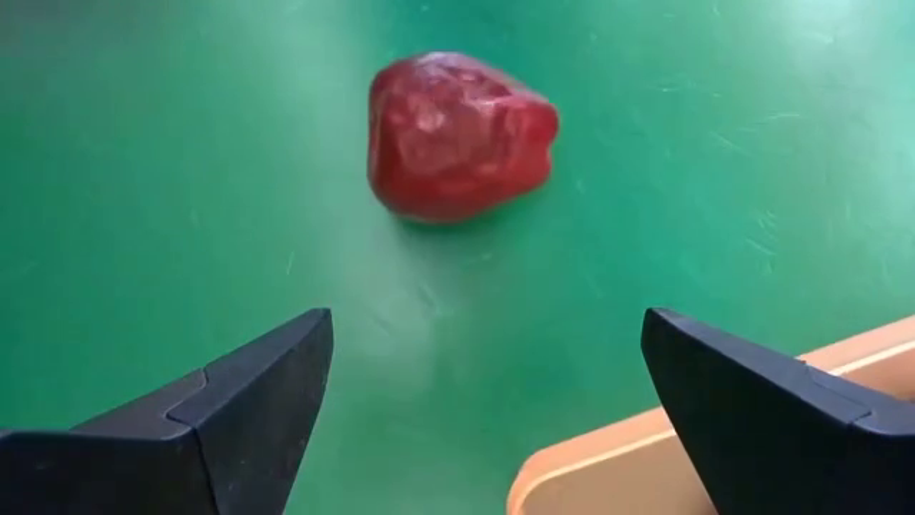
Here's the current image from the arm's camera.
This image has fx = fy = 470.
| the red fruit real width | 80 mm. |
| the red fruit vs the tan tray closest | The red fruit. |
